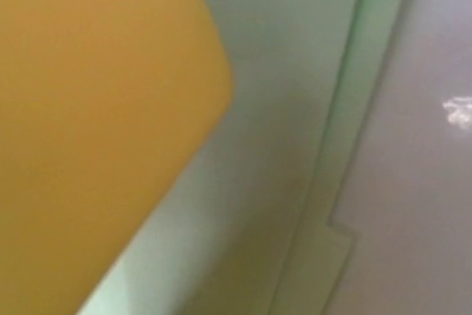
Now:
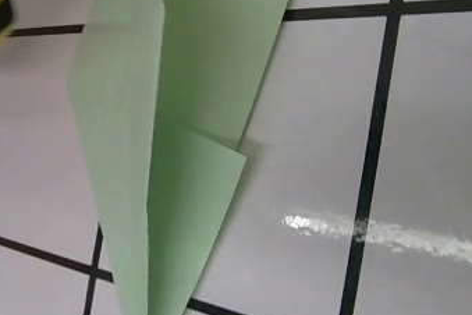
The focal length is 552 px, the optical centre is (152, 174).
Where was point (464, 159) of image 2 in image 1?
out of view
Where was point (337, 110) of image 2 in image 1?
out of view
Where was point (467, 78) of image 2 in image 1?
out of view
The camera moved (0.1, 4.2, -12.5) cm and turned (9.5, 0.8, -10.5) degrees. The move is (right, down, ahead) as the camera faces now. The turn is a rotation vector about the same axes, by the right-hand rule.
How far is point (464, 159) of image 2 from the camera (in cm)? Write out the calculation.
In image 1: out of view, so can't triangulate
Estimated depth ≈ 14.4 cm
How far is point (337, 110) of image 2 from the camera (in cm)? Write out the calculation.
In image 1: out of view, so can't triangulate
Estimated depth ≈ 16.6 cm
